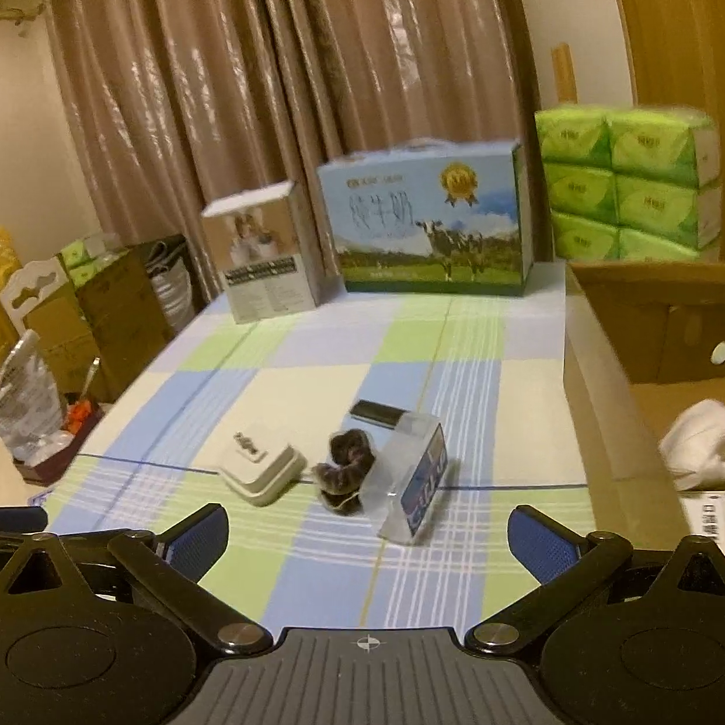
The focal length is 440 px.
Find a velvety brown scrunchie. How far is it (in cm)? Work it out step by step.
Location: (351, 449)
Edge pixels: (329, 508), (353, 429)
Size in the image = sqrt((353 - 329)^2 + (508 - 429)^2) = 83 px
Actual size ≈ 6.6 cm
Distance = focal length * actual size / size in the image = 440 * 6.6 / 83 = 35.0 cm
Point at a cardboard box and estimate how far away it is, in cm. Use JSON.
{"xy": [662, 317], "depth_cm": 32.1}
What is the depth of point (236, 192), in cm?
143.0
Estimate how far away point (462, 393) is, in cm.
42.2
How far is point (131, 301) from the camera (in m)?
1.214
